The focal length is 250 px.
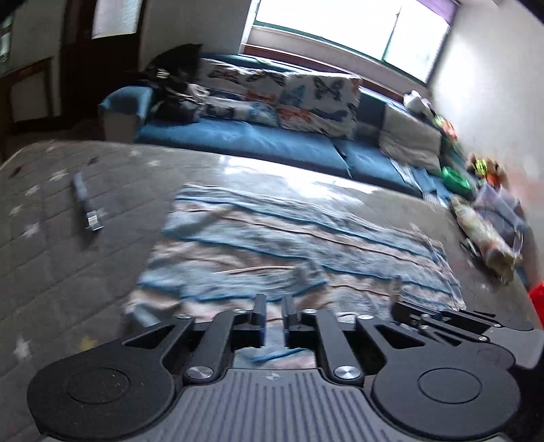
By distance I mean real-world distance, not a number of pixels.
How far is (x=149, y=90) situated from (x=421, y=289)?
1.38 metres

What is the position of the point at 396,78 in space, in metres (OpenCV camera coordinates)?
(1.321, -1.725, 2.069)

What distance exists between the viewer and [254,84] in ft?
4.67

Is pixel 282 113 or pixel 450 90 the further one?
pixel 450 90

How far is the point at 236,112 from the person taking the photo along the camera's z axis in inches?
53.63

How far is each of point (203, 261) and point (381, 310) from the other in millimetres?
196

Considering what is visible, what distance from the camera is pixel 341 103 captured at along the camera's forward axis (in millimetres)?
1547

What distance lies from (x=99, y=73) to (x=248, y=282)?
7.807 feet

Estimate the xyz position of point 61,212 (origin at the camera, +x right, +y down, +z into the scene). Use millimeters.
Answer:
(-267, -33, 232)

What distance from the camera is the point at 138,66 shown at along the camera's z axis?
141.2cm

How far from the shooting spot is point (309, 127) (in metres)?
1.52

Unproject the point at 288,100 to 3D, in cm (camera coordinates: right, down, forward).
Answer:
(9.7, -92.6, 150.8)

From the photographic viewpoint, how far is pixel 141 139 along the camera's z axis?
1029mm

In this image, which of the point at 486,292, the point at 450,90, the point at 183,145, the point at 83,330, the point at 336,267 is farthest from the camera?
the point at 450,90

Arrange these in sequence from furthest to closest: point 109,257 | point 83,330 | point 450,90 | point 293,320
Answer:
point 450,90 → point 109,257 → point 83,330 → point 293,320

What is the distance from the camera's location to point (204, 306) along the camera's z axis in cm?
20.7

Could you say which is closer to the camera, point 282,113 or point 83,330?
point 83,330

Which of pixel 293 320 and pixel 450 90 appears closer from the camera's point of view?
pixel 293 320

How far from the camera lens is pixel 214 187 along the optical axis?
32.2 cm

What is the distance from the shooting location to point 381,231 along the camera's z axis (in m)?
0.35

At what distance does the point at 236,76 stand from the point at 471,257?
1607mm

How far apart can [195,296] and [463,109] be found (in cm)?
278.0

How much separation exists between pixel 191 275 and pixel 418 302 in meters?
0.26
